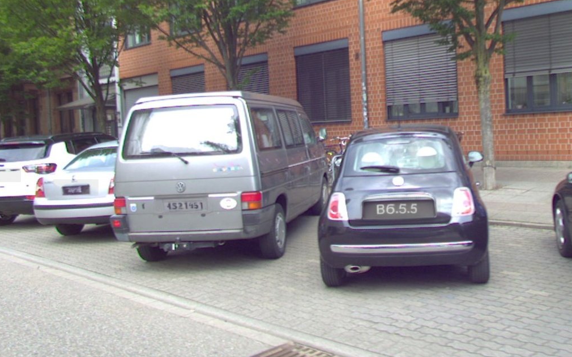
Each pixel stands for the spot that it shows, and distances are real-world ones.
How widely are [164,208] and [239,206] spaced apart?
2.95ft

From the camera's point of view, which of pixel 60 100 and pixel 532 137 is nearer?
pixel 532 137

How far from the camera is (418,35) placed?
1497 cm

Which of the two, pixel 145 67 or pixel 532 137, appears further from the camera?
pixel 145 67

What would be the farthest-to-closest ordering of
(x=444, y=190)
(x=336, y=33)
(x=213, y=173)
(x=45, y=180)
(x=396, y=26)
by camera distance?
(x=336, y=33), (x=396, y=26), (x=45, y=180), (x=213, y=173), (x=444, y=190)

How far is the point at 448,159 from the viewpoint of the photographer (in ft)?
16.1

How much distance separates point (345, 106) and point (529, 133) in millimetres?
5804

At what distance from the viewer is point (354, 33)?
53.9 ft

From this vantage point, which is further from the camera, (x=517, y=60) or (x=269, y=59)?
(x=269, y=59)

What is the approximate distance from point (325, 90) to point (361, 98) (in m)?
3.89

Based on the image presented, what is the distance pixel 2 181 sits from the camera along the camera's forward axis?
10264 millimetres

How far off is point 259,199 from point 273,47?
44.9ft

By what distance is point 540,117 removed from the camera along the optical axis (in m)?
12.7

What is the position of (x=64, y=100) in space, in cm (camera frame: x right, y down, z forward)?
(-1154, -401, 3082)

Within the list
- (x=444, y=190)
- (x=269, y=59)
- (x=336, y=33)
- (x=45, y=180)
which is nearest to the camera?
(x=444, y=190)

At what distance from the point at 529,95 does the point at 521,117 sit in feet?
1.78

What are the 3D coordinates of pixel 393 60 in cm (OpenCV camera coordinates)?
(306, -325, 1566)

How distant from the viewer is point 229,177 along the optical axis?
6120 mm

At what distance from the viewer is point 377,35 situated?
15.8 m

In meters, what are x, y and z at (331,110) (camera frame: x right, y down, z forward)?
(1.37, -1.95, 16.56)

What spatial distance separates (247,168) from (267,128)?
2.96 ft

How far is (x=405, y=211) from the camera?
500cm

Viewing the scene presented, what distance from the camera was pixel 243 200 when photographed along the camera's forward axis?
611cm
